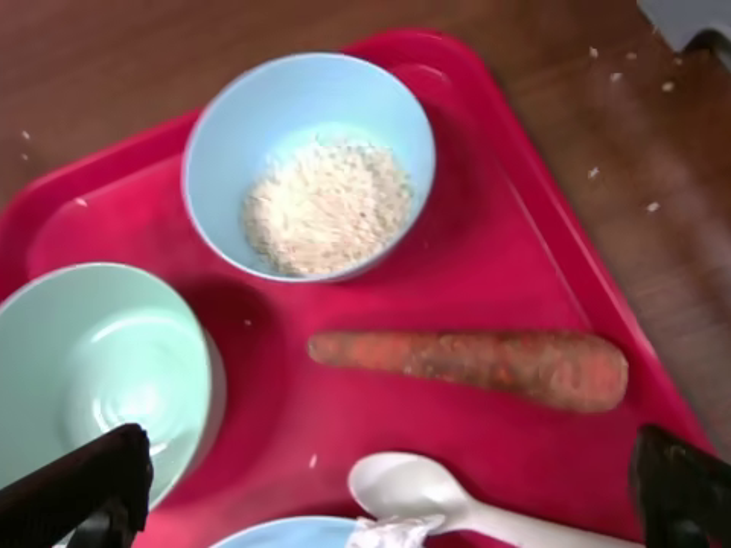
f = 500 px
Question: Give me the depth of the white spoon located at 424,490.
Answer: 22.2 cm

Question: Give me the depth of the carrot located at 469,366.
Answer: 21.9 cm

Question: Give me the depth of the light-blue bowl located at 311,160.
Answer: 27.6 cm

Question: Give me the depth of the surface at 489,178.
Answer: 27.0 cm

